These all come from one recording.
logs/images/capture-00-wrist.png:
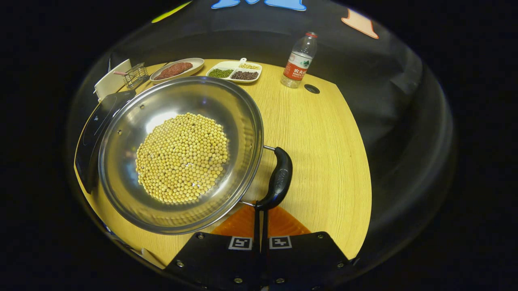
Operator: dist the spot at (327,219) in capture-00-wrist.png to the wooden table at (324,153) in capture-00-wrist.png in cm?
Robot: 14.0
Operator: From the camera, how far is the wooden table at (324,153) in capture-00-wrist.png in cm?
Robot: 23.4
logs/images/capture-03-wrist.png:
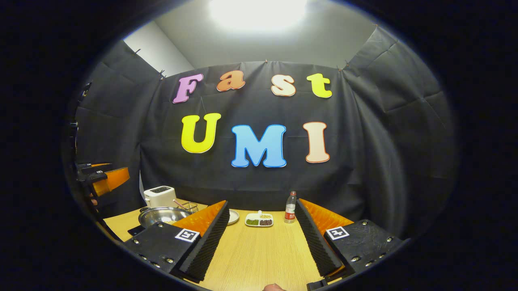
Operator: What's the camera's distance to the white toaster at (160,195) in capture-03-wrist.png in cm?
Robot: 54.1
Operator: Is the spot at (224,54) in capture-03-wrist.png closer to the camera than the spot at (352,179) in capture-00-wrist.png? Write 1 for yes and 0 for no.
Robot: 0
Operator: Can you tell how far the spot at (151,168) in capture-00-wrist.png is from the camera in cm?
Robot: 15.2
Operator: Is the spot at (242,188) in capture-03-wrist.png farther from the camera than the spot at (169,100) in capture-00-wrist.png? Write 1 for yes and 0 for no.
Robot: 1
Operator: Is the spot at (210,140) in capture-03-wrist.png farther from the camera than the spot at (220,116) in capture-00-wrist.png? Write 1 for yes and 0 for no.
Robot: 1
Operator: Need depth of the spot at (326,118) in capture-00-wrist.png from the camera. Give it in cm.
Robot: 29.3
